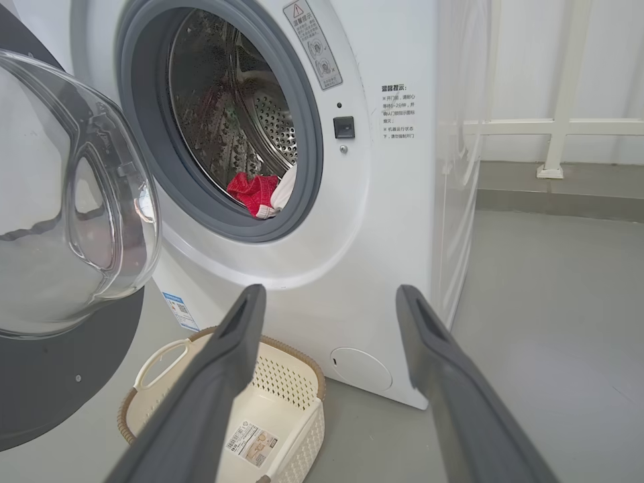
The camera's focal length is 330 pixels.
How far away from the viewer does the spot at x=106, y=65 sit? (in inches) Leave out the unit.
18.8

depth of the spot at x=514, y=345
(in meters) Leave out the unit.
0.633

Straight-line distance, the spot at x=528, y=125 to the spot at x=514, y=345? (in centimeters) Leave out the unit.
78.4

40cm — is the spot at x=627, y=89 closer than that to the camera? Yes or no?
No.

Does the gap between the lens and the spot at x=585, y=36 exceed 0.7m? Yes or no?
Yes.

